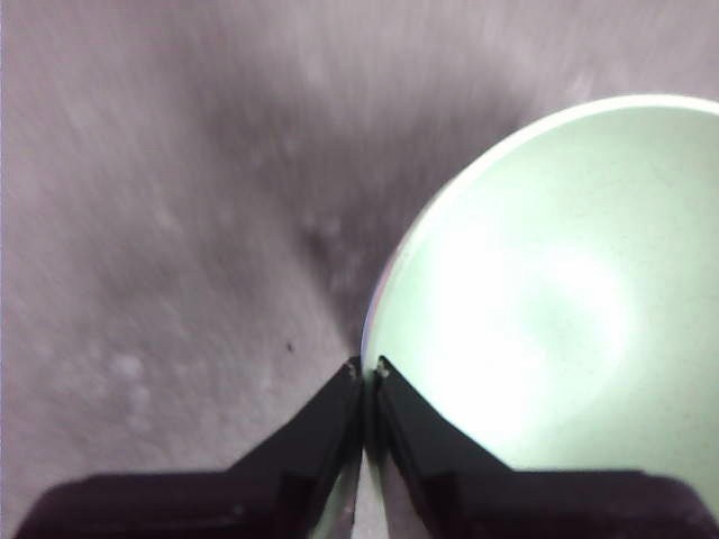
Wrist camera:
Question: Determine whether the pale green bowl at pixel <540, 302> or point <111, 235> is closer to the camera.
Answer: The pale green bowl at pixel <540, 302>

